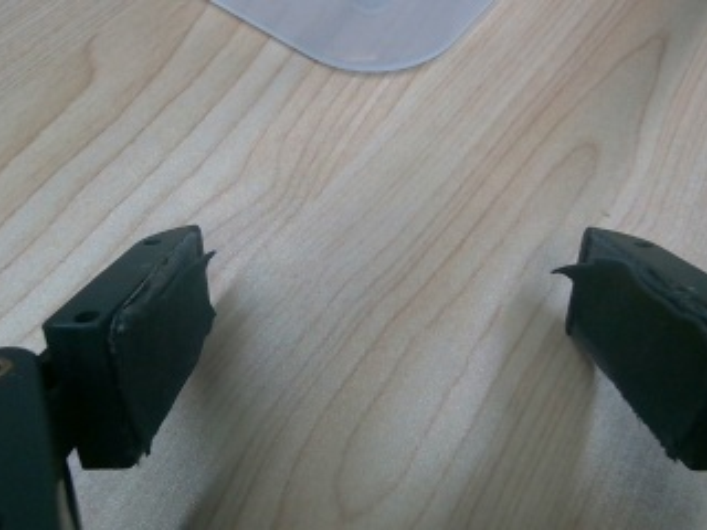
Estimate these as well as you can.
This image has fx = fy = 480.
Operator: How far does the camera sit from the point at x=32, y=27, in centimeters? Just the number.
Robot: 13.7
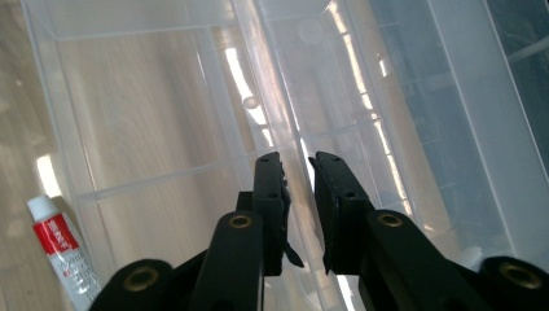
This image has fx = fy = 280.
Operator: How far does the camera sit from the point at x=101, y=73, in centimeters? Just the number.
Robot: 25.3
